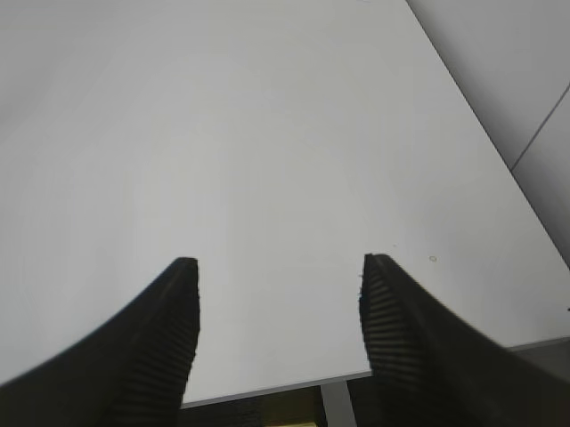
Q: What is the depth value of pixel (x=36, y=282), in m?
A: 0.362 m
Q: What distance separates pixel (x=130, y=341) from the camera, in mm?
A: 78 mm
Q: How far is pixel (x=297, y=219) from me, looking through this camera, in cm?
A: 40.7 cm
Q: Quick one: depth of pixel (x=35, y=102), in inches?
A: 18.9 in
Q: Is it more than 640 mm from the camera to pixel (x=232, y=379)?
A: no
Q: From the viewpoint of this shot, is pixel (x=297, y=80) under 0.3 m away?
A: no
